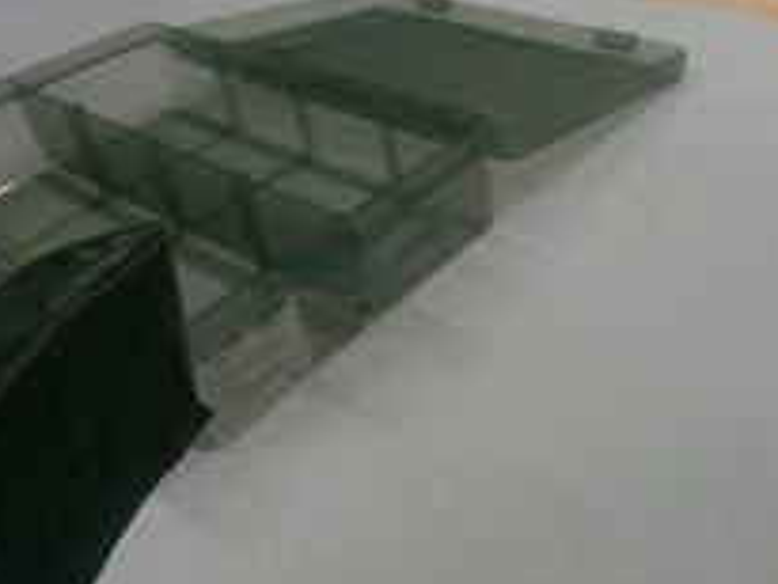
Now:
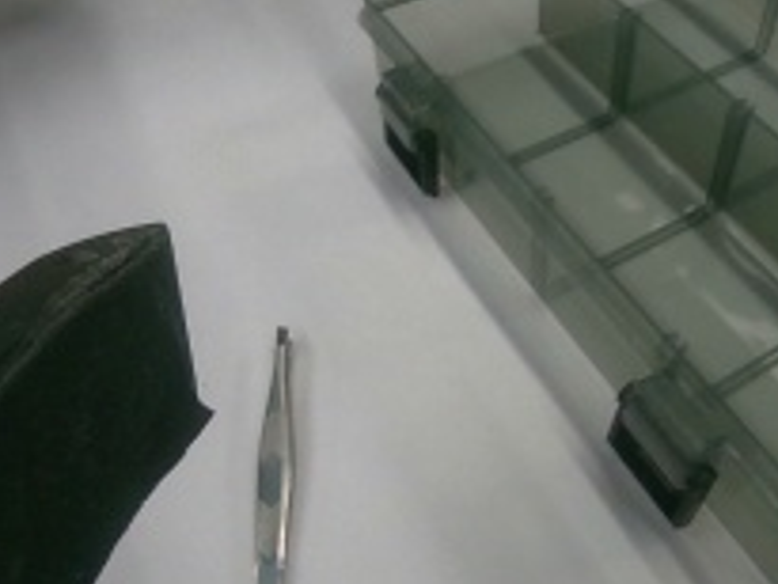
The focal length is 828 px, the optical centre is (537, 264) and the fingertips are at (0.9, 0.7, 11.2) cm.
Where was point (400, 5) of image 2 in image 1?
out of view
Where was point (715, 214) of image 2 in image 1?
[185, 236]
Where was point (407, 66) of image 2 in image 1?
out of view
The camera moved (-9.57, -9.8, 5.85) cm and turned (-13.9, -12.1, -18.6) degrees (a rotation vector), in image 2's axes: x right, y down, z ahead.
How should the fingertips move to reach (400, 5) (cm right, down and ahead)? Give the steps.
Match in image 1: out of view, so can't triangulate
Estimated depth: about 25.1 cm
Right of the camera = (x - centre x) * depth / focal length = (400 - 537) * 25.1 / 828 = -4.2 cm
Down from the camera = (y - centre y) * depth / focal length = (5 - 264) * 25.1 / 828 = -7.9 cm
From the fingertips = (right, down, depth) - fingertips = (-4.2, -7.9, 25.1) - (0.9, 0.7, 11.2) = (-5.1, -8.6, 13.9) cm
If I closed now, would that point be between the fingertips? no
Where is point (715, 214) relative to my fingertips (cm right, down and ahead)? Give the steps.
Match in image 1: (185, 236)
Lens distortion: small
With the camera's turn undone = (185, 236) rotated by (13.9, 12.1, 18.6) degrees = (421, -44)
Disparity in x = 421 - 715 = -294 px
Pixels from centre = 421 - 537 = -116 px
Depth = (focal length * move right - pixels from centre * move ahead) / disparity = (828 * (-9.57) - (-116) * 5.85) / (-294) = (-7923.96 - (-678.6)) / (-294) = -7245.36 / (-294) = 24.6 cm
Right of the camera = (x - centre x) * depth / focal length = (715 - 537) * 24.6 / 828 = 5.3 cm
Down from the camera = (y - centre y) * depth / focal length = (214 - 264) * 24.6 / 828 = -1.5 cm
From the fingertips = (right, down, depth) - fingertips = (5.3, -1.5, 24.6) - (0.9, 0.7, 11.2) = (4.4, -2.2, 13.4) cm
If I closed now, would that point be between the fingertips? no
